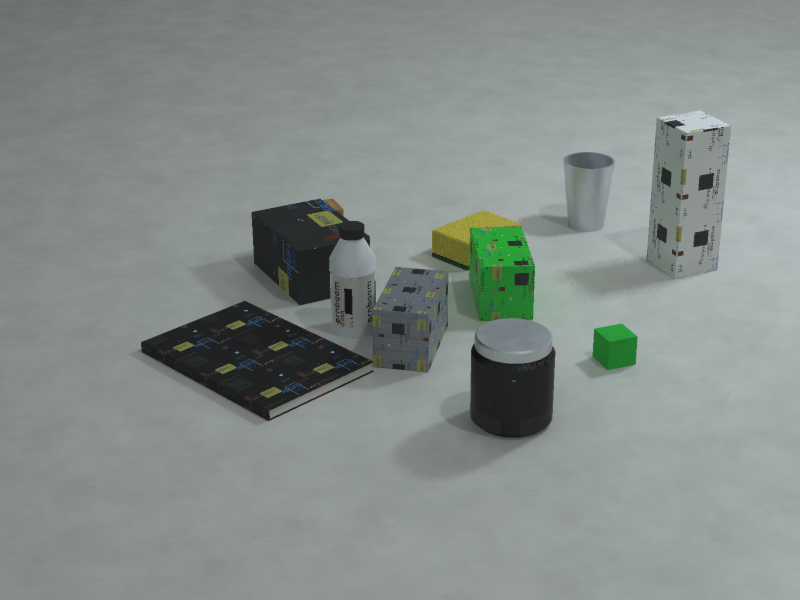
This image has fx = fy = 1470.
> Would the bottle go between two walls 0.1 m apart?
Yes.
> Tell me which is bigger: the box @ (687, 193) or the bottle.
The box.
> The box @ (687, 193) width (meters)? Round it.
0.1 m.
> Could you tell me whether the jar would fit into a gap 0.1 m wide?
Yes.
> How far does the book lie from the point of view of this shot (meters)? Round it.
1.7 m.
